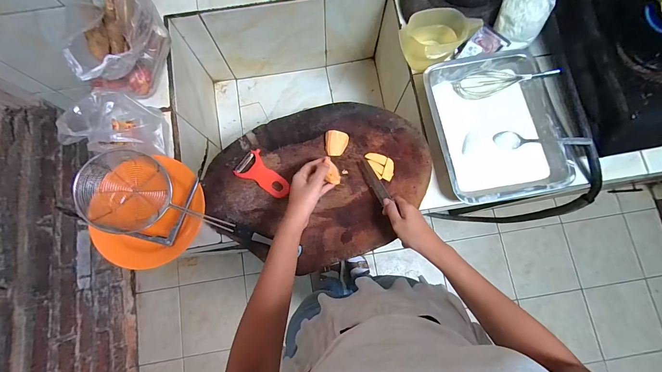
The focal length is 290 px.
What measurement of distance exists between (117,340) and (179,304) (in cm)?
22.8

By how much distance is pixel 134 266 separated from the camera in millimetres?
531

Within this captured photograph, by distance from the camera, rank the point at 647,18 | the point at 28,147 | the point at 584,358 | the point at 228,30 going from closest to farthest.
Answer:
the point at 647,18 < the point at 228,30 < the point at 28,147 < the point at 584,358

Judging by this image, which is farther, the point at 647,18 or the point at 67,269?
the point at 67,269

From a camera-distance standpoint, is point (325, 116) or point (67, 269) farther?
point (67, 269)

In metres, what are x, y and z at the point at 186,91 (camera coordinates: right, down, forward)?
(-0.355, -0.234, 0.714)

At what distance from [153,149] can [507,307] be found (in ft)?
2.13

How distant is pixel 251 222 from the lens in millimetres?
551

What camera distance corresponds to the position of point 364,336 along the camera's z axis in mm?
318

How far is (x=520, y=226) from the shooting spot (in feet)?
4.42

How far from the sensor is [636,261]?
129.7 cm

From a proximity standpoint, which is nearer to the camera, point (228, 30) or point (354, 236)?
point (354, 236)

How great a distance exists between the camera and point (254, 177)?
56.6 cm

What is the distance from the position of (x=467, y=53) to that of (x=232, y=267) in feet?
3.88

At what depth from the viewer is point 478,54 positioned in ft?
2.01

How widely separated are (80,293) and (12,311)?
199 mm

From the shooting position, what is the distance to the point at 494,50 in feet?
2.02

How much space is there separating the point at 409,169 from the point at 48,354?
3.798 feet

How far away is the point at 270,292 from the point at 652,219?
184.6 centimetres

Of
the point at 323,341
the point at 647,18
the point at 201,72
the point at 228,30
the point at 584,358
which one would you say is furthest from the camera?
the point at 584,358

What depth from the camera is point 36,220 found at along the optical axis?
890 millimetres

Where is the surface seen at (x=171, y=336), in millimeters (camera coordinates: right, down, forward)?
(-679, 638, 1229)

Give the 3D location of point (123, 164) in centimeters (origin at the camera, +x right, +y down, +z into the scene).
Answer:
(-40.3, -4.2, 56.4)
